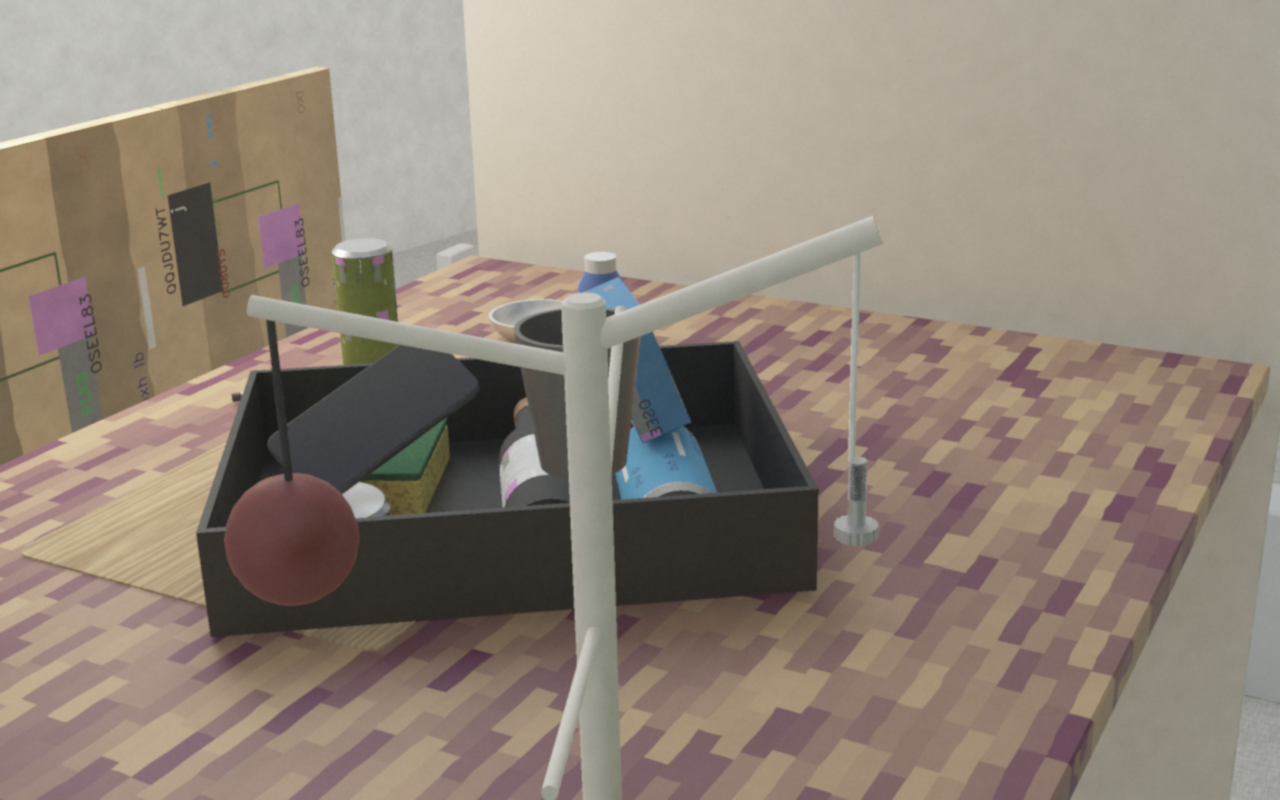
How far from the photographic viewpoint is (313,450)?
1.124 meters

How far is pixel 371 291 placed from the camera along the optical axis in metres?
1.379

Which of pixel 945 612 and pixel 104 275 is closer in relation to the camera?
pixel 945 612

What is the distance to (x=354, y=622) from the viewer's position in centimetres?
102.3

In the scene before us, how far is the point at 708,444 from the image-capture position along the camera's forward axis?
128.5 centimetres

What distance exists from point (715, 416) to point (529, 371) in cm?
50.8

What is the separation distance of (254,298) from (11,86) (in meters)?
3.628

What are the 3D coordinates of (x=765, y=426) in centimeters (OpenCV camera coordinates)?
(9.4, 2.0, 117.7)

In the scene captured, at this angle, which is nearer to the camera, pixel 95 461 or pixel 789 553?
pixel 789 553

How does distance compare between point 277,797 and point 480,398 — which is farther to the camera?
point 480,398

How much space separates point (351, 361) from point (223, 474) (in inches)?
13.59

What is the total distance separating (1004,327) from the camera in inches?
62.45

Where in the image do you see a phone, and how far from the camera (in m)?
[376,415], 1.138 m

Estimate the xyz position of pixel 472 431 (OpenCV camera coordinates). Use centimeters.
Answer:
(-13.9, 2.6, 130.1)

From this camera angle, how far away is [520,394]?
50.93 inches

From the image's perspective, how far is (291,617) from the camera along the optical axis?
1.016 meters

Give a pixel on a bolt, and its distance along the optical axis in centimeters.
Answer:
(856, 518), 67.1 centimeters

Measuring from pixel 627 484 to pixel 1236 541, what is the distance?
0.747 metres

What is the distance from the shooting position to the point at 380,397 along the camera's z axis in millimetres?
1146
